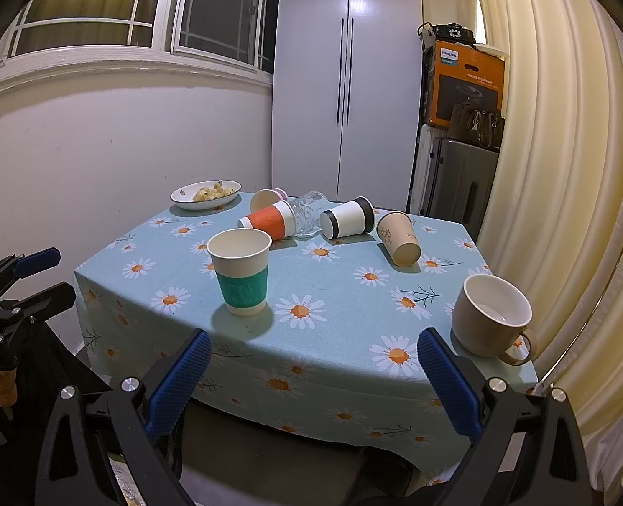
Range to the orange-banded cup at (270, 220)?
Roughly 43.5 cm from the viewpoint.

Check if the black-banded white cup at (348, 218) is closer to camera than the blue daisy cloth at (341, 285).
no

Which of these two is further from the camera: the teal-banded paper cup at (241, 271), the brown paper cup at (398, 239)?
The brown paper cup.

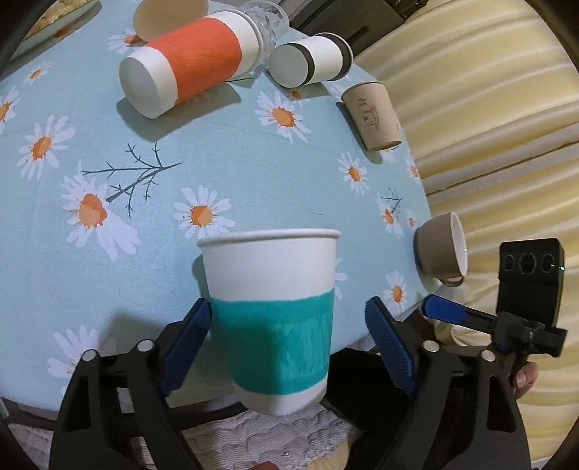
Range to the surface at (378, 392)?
Roughly 28.3 cm from the viewpoint.

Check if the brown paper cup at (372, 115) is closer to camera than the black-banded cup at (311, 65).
no

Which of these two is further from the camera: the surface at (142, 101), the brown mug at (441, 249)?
The brown mug at (441, 249).

